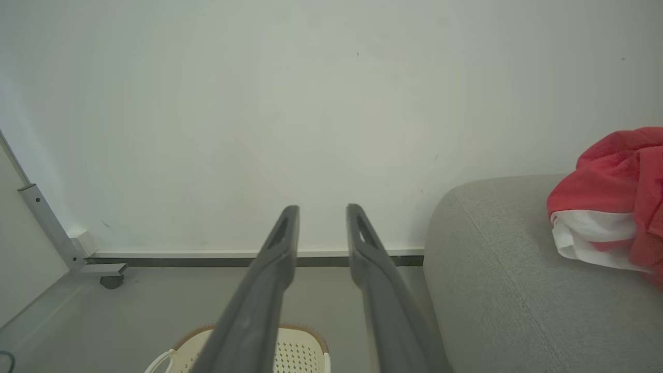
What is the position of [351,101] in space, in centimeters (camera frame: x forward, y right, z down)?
(57.4, 4.3, -23.9)

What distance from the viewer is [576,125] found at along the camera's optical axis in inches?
21.41

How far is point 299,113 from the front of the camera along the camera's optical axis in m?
0.597

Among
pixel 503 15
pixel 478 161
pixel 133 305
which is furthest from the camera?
pixel 133 305

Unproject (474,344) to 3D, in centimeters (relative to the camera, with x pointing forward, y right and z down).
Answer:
(32.1, 18.3, 17.9)

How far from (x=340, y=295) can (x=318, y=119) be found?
47.2 cm

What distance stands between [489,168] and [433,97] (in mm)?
226

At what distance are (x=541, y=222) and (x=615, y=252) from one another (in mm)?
107

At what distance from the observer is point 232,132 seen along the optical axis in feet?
2.081

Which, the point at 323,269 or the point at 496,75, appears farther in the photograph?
the point at 323,269

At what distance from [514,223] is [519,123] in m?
0.322

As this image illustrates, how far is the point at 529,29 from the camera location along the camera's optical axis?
0.475 meters

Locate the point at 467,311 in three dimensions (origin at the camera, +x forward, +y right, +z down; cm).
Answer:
(34.8, 18.8, 14.5)

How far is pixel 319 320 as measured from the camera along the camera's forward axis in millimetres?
645

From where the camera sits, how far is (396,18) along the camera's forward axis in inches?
19.43

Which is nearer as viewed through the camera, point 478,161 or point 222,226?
point 478,161

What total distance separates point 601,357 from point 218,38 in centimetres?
77.0

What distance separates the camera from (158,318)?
695 millimetres

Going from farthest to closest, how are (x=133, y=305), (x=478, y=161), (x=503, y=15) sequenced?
(x=133, y=305) > (x=478, y=161) > (x=503, y=15)

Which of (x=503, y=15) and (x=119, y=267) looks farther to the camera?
(x=119, y=267)

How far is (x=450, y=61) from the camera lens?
0.518 m

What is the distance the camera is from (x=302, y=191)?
0.693 m

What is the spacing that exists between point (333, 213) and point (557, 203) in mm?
498
